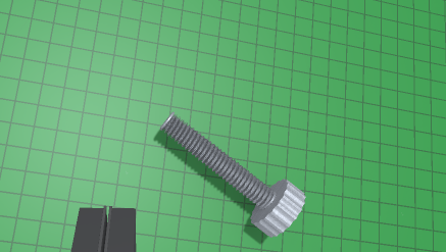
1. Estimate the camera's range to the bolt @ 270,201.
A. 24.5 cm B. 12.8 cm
A
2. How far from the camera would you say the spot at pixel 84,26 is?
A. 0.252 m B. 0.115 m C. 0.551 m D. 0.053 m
A
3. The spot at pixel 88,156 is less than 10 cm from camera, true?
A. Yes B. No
B
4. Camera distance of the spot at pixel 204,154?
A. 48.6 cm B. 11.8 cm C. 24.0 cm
C
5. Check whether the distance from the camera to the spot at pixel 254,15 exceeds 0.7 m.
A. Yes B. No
B
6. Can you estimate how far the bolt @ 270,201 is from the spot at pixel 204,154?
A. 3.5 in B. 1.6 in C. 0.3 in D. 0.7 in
B
